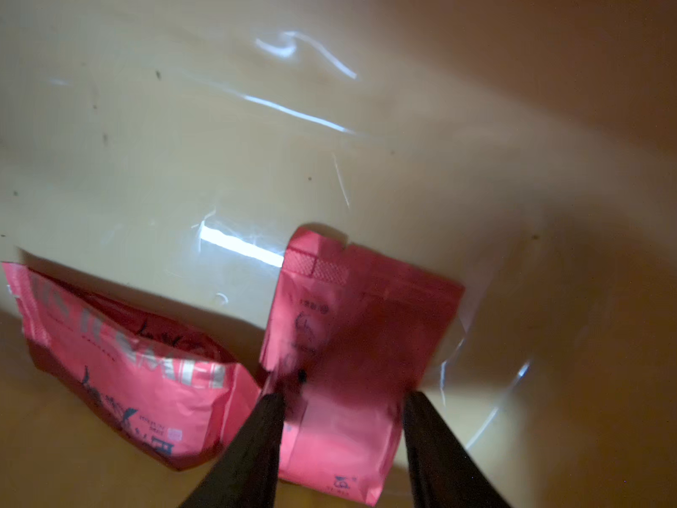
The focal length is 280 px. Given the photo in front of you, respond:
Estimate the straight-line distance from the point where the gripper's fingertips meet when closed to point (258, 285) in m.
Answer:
0.049

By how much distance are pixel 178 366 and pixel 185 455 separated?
4.2 cm

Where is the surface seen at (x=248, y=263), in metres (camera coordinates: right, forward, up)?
(-0.030, 0.096, -0.003)

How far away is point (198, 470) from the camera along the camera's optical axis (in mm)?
122

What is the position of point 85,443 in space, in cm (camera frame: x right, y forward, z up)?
(-10.5, 12.0, -7.3)

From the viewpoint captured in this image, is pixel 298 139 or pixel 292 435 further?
pixel 292 435

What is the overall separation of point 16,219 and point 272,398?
11.3 centimetres

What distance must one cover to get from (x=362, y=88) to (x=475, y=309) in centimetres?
7.1

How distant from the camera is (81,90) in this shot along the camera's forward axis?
0.084 metres

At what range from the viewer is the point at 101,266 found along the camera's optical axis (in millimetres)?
108

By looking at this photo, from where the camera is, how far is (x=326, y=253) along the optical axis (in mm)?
88

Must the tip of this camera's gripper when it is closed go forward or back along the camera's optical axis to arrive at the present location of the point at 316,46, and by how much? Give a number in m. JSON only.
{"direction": "back", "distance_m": 0.025}

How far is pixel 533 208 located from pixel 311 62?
7.2 centimetres

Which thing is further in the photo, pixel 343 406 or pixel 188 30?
pixel 343 406

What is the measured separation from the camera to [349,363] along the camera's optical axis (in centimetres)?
9.7

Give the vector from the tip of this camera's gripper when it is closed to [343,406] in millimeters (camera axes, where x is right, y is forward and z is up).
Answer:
(1, 4, 0)

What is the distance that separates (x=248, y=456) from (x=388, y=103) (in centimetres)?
8.9

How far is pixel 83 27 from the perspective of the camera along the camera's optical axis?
0.252 ft

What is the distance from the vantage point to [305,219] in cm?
8.8

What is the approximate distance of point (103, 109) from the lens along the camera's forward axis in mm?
85

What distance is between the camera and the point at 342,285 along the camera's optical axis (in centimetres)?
9.0

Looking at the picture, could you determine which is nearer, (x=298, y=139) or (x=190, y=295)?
(x=298, y=139)

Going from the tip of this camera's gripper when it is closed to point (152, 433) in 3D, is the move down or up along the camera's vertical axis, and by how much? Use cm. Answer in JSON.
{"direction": "down", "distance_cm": 1.9}

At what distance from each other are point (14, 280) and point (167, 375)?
7.2cm

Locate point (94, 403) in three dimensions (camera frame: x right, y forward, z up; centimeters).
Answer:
(-10.4, 12.3, -6.0)
